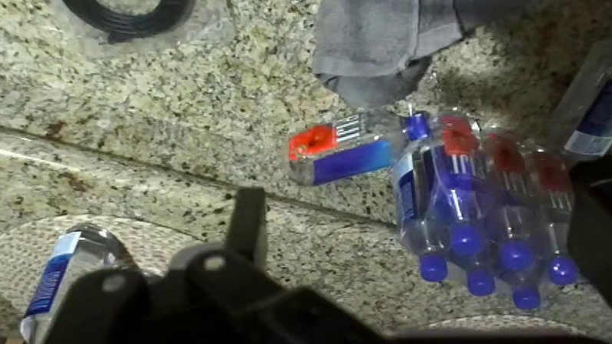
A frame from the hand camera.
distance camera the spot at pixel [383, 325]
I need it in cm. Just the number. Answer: 87.1
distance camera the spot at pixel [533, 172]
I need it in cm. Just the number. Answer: 67.2
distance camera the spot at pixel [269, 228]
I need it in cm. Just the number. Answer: 69.4
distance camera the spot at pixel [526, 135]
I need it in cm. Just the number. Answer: 71.7
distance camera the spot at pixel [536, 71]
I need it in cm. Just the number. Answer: 64.1
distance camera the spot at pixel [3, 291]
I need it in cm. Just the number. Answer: 83.7
